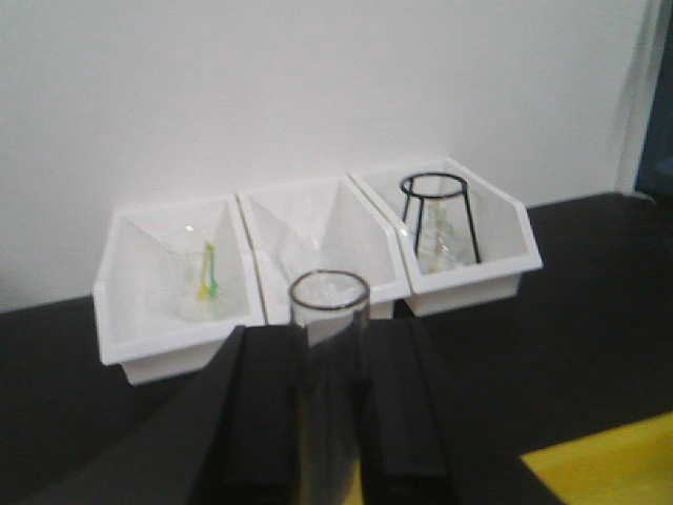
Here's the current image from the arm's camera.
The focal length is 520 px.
* **estimated 3D distance, pixel x=141, y=105 to pixel x=22, y=146:** 14.2cm
* **pixel x=366, y=159 minus pixel x=22, y=146 depth:** 12.8cm
* **deeper object, pixel x=141, y=105 vs pixel x=46, y=485:** pixel x=141, y=105
* **depth at pixel x=281, y=461:** 7.7cm
* **depth at pixel x=374, y=136:** 72.4cm
* **pixel x=445, y=475 z distance from camera:** 6.9cm
